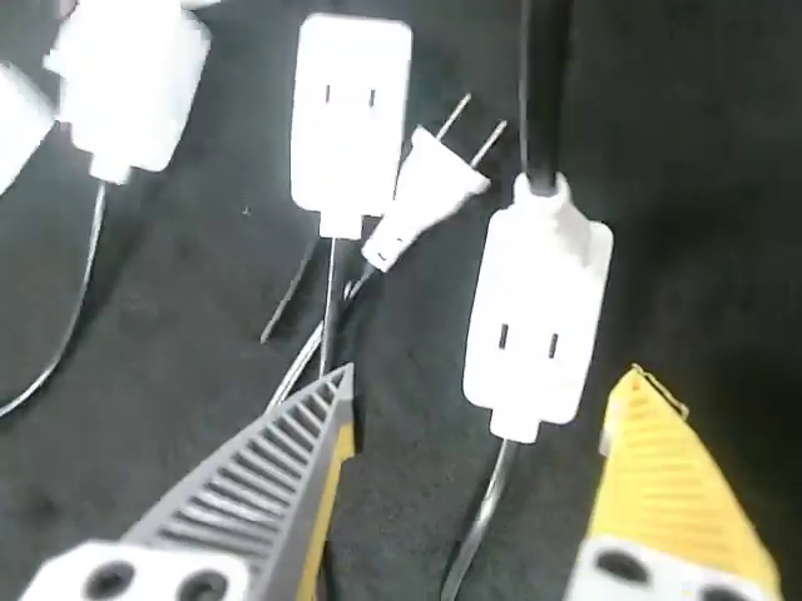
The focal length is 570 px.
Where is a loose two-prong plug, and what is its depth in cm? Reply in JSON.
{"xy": [432, 188], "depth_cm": 15.9}
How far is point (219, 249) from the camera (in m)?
0.19
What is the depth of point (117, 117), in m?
0.18
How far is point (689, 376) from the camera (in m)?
0.15
